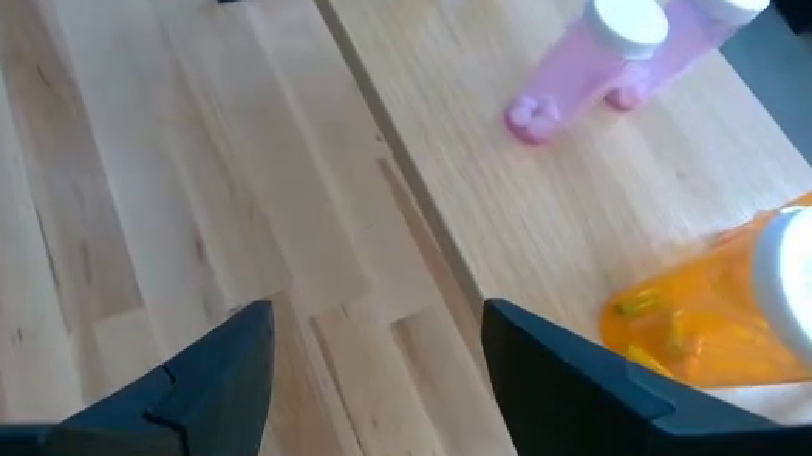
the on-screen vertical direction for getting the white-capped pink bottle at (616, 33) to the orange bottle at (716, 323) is down
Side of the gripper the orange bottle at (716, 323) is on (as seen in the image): right
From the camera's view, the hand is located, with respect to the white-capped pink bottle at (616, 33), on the left.
